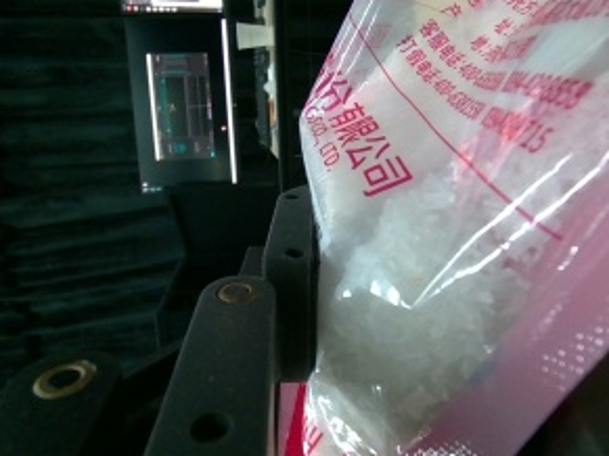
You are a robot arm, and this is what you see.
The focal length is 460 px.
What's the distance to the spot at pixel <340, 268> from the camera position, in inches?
3 in
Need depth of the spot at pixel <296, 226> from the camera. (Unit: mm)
103 mm
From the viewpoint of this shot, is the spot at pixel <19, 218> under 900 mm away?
no
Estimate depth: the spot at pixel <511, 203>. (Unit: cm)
7 cm
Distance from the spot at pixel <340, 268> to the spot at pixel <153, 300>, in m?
2.33 m
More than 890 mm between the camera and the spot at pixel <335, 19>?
yes
